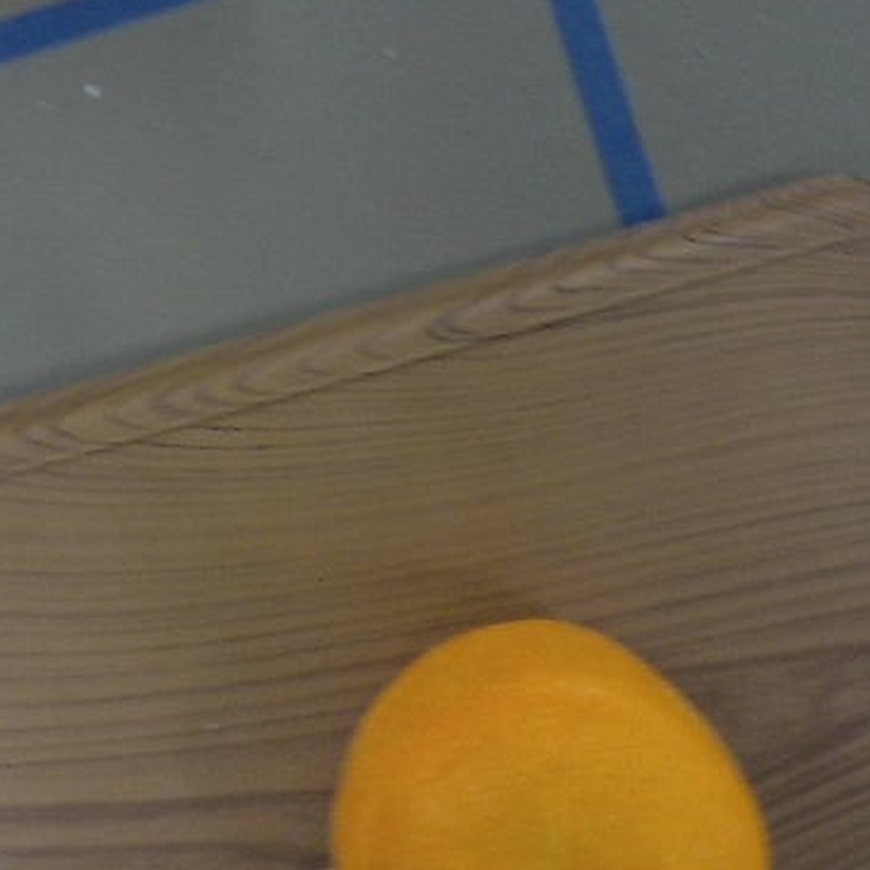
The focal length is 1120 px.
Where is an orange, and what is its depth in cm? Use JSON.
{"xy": [525, 748], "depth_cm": 18.8}
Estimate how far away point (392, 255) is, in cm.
24.9
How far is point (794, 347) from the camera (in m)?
0.232
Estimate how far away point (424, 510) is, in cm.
23.2
